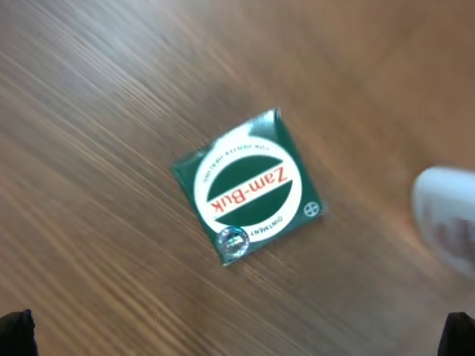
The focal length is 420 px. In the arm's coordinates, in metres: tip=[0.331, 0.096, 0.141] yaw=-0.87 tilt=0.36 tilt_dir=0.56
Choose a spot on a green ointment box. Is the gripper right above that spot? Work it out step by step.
Green ointment box: pixel (243, 179)
Where the gripper would land: (227, 223)
Error right in the picture ≈ 0.008 m
Error up in the picture ≈ 0.023 m
Picture right, in the arm's axes = (cos(yaw), sin(yaw)) = (cos(-0.87), sin(-0.87)) = (0.645, -0.764)
Picture up, in the arm's axes = (-sin(yaw), cos(yaw)) = (0.764, 0.645)
Move = error right * picture right + error up * picture up = 0.008 * (0.645, -0.764) + 0.023 * (0.764, 0.645) = (0.023, 0.009) m
Target = tip + move = (0.331, 0.096) + (0.023, 0.009) = (0.354, 0.105) m
Distance to move = sqrt(0.023^2 + 0.009^2) = 0.025 m
Lined up (within 0.02 m)? 0.025 >= 0.02, so no
